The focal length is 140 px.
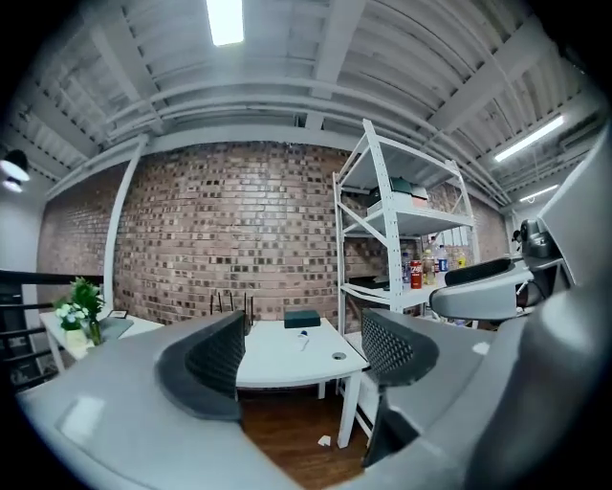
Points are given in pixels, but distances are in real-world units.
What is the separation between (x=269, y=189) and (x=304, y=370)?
1223mm

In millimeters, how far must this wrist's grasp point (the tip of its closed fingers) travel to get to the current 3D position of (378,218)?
773

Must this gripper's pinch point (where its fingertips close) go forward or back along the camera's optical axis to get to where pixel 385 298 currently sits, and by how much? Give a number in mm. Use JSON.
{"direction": "forward", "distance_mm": 495}

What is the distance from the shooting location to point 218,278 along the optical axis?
961 millimetres

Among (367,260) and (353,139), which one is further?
(353,139)

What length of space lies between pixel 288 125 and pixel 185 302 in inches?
78.42

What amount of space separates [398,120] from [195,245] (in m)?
2.775

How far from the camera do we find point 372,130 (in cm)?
65.9

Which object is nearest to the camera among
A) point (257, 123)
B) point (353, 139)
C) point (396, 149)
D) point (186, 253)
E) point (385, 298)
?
point (385, 298)

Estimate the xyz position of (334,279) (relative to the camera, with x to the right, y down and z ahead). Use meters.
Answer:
(0.230, 0.302, 1.116)

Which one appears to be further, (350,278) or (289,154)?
(289,154)

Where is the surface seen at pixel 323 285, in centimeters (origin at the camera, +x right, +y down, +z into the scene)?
(14.3, 34.1, 109.3)

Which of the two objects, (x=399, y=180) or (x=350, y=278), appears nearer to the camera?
(x=399, y=180)

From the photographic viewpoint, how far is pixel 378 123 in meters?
1.209

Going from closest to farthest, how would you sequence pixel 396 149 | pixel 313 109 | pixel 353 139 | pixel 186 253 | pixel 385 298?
pixel 385 298 < pixel 396 149 < pixel 186 253 < pixel 313 109 < pixel 353 139

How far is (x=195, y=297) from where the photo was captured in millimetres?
897

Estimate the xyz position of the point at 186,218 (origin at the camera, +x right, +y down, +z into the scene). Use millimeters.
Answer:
(-981, -195, 990)

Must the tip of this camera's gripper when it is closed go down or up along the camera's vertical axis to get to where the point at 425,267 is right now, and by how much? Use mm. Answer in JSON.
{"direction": "down", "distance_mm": 94}

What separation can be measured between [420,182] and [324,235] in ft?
3.221

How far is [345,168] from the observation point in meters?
1.051

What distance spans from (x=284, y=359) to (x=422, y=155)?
4.555 ft

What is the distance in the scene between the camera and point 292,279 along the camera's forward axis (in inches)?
41.70

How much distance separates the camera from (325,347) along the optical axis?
0.625m

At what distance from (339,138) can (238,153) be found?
1112 millimetres

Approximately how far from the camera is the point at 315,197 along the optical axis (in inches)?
48.14

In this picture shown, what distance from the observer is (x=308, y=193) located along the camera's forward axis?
47.98 inches

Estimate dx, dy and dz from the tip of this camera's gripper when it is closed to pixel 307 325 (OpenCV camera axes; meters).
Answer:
(0.006, 0.502, 0.765)
